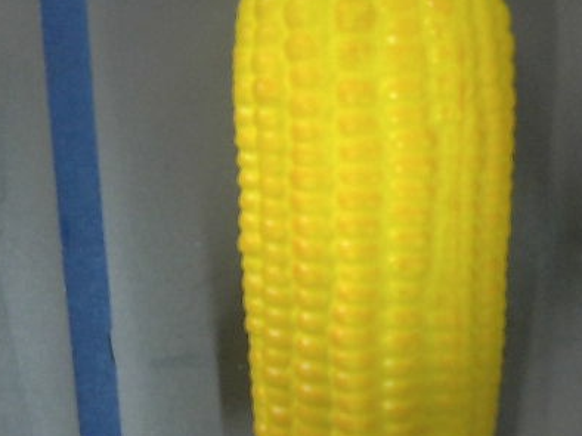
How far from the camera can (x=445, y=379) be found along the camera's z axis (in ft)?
0.384

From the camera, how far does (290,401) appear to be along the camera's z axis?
12.2cm

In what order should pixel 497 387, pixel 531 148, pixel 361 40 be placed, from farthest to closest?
pixel 531 148 → pixel 497 387 → pixel 361 40

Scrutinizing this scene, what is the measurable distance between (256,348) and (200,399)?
45mm

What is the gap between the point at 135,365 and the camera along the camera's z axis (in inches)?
6.46

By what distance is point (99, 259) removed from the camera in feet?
0.524

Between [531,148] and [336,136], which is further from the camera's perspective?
[531,148]

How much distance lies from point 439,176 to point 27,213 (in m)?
0.097

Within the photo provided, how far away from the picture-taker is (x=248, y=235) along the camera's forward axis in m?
0.124

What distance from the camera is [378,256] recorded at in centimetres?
11.2

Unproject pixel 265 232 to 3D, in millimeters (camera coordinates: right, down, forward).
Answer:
(-4, 3, 120)

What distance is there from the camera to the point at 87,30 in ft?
0.494

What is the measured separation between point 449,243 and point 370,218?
0.014 meters

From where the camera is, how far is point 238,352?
16.2cm

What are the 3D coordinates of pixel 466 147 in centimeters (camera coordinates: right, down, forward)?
(2.9, -1.2, 11.1)

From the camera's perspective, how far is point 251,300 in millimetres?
126

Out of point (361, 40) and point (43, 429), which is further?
point (43, 429)

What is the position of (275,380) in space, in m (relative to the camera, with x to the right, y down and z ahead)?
(-0.003, 0.029, 0.123)

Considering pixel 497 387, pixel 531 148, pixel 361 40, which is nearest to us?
pixel 361 40

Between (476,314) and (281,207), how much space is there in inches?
1.53

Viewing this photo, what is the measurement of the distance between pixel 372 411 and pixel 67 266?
0.082 m

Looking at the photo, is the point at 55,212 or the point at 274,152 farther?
the point at 55,212
